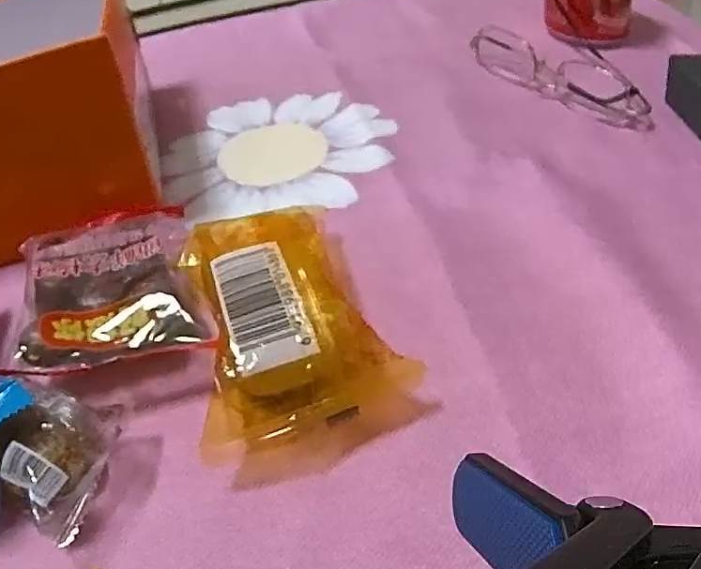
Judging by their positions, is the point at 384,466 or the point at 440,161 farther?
the point at 440,161

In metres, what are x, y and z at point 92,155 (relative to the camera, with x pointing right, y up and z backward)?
(-0.117, 0.060, -0.302)

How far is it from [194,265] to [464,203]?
13.5 cm

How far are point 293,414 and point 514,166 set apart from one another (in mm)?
189

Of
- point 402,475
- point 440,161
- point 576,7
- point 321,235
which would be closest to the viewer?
point 402,475

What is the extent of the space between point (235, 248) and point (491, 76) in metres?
0.248

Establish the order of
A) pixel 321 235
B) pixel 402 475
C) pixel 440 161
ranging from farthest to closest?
pixel 440 161 → pixel 321 235 → pixel 402 475

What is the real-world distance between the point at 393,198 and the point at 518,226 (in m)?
0.063

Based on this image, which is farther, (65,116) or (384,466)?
(65,116)

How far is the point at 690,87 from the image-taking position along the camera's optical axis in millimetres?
363

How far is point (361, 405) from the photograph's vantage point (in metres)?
0.245

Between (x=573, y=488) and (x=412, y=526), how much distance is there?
5.4 centimetres

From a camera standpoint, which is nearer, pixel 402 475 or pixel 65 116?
pixel 402 475

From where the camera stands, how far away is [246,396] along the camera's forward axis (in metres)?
0.230

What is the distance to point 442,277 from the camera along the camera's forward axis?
294mm

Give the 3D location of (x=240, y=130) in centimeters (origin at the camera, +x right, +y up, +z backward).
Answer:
(-6.3, 9.1, -40.4)

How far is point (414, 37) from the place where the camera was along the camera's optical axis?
0.490m

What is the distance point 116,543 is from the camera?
0.208m

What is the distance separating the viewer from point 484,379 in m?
0.251

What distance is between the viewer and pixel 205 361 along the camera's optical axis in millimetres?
267

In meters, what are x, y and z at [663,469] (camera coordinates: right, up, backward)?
(0.108, -0.060, -0.215)

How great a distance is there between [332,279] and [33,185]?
157 millimetres

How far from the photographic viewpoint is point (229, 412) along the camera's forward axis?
24.2 centimetres
